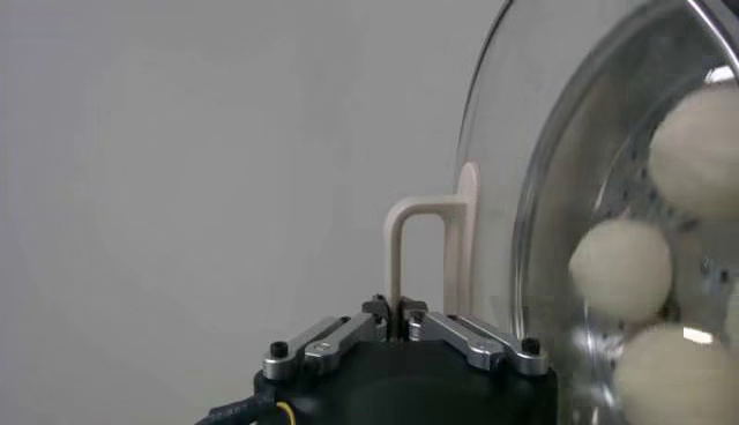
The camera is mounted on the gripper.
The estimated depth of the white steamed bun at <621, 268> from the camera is 27 centimetres.
